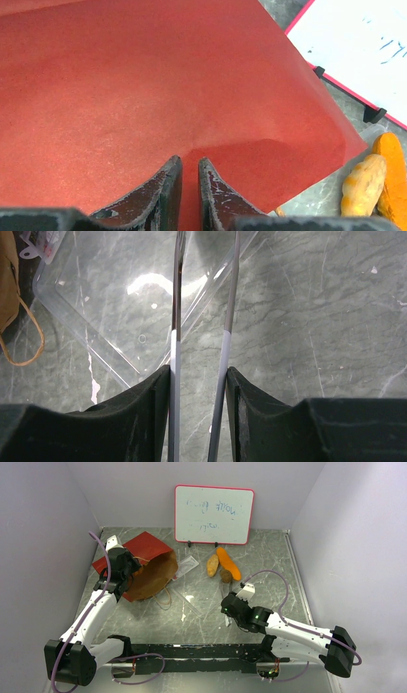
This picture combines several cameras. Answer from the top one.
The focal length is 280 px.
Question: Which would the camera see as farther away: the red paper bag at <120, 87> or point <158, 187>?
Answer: The red paper bag at <120, 87>

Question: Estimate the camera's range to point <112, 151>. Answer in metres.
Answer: 0.184 metres

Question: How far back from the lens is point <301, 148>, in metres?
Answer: 0.225 metres

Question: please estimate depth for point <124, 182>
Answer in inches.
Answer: 6.9 inches

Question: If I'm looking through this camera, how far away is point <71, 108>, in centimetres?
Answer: 19.1 centimetres

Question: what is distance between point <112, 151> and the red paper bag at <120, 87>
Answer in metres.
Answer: 0.051 metres

